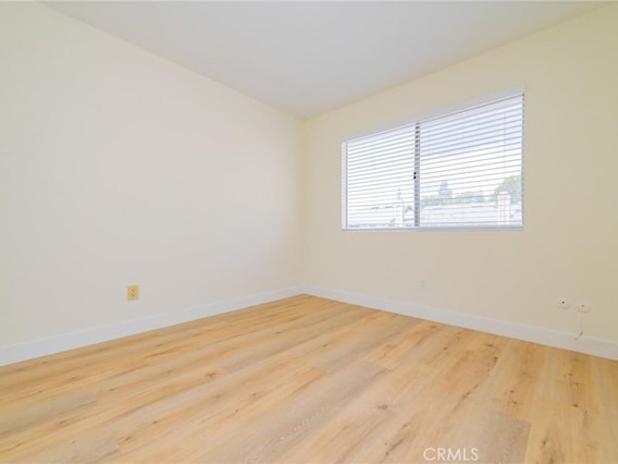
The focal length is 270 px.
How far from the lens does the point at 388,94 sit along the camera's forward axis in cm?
290

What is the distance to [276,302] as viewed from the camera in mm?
3211

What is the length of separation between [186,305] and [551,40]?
3.58 m

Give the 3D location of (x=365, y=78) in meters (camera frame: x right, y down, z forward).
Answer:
(0.54, -1.50, 2.68)

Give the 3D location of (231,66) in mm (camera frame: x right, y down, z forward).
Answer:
(-719, -1505, 2430)

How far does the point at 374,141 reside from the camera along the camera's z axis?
3097mm

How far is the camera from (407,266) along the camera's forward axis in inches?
109

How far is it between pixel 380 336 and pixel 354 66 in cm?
235

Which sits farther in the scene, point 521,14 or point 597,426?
point 521,14

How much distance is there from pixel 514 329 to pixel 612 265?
2.41 feet

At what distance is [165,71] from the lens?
2.31 metres

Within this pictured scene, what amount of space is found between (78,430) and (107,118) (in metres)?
2.01

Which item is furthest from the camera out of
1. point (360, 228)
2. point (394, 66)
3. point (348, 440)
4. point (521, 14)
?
point (360, 228)

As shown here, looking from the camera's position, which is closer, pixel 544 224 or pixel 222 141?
pixel 544 224

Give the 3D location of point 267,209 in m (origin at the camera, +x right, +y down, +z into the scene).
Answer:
(-0.51, -0.27, 3.22)

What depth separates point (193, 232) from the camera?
252 cm

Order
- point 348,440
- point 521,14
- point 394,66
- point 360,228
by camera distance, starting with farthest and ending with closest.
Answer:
point 360,228 → point 394,66 → point 521,14 → point 348,440

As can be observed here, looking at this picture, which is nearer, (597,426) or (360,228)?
(597,426)

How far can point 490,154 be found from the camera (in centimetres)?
232

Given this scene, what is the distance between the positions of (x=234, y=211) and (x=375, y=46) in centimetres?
197

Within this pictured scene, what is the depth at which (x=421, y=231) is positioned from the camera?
271cm

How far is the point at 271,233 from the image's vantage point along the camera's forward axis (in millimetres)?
3271

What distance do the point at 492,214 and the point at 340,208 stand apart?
155 cm
